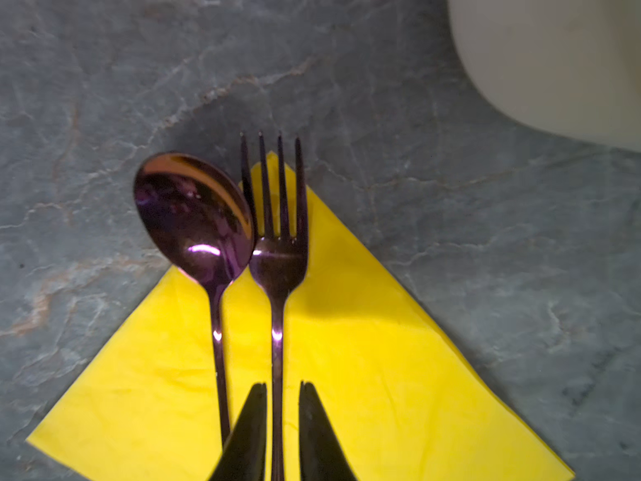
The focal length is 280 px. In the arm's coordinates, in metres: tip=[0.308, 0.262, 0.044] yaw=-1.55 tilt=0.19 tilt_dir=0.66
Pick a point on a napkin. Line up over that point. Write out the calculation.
Napkin: at (352, 366)
Going straight down, the gripper lands at: (285, 342)
Offset right in the picture ≈ 0.029 m
Offset up in the picture ≈ -0.011 m
Picture right, in the arm's axes = (cos(yaw), sin(yaw)) = (cos(-1.55), sin(-1.55)) = (0.021, -1.000)
Picture up, in the arm's axes = (-sin(yaw), cos(yaw)) = (1.000, 0.021)
Move = offset right * picture right + offset up * picture up = 0.029 * (0.021, -1.000) + (-0.011) * (1.000, 0.021) = (-0.010, -0.029) m
New position = tip + move = (0.308, 0.262) + (-0.010, -0.029) = (0.298, 0.233) m
Distance to move = sqrt((-0.010)^2 + (-0.029)^2) = 0.031 m
Lined up already (within 0.02 m)? 0.031 >= 0.02, so no
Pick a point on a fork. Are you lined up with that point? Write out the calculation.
Fork: at (278, 258)
Going straight down, the gripper lands at: (285, 342)
Offset right in the picture ≈ -0.003 m
Offset up in the picture ≈ 0.038 m
Picture right, in the arm's axes = (cos(yaw), sin(yaw)) = (cos(-1.55), sin(-1.55)) = (0.021, -1.000)
Picture up, in the arm's axes = (-sin(yaw), cos(yaw)) = (1.000, 0.021)
Move = offset right * picture right + offset up * picture up = -0.003 * (0.021, -1.000) + 0.038 * (1.000, 0.021) = (0.038, 0.004) m
New position = tip + move = (0.308, 0.262) + (0.038, 0.004) = (0.346, 0.266) m
Distance to move = sqrt(0.038^2 + 0.004^2) = 0.038 m
Lined up (within 0.02 m)? 0.038 >= 0.02, so no
